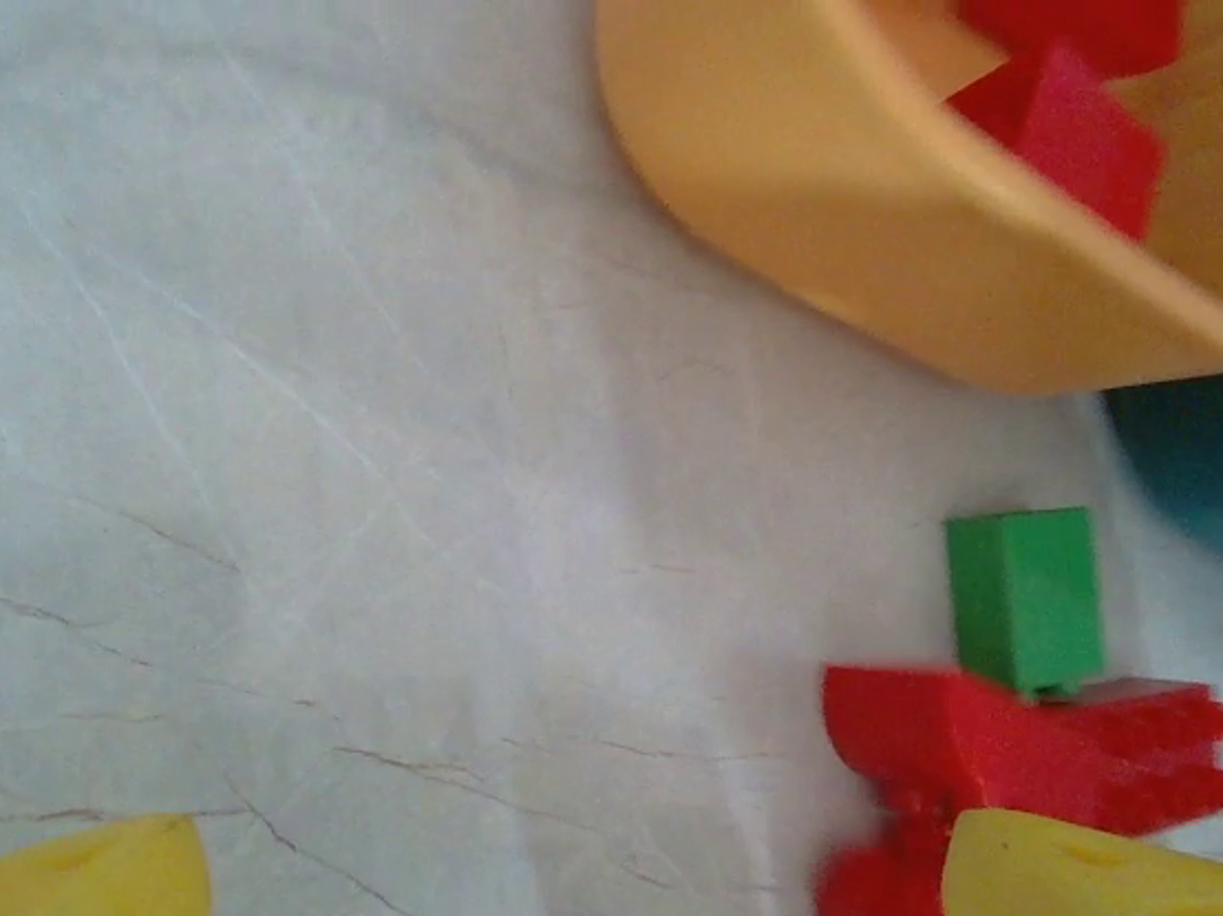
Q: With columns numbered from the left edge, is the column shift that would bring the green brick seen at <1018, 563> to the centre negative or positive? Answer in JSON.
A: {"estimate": "negative"}
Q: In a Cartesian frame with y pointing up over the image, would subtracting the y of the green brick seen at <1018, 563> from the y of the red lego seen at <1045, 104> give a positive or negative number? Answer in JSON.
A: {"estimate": "positive"}
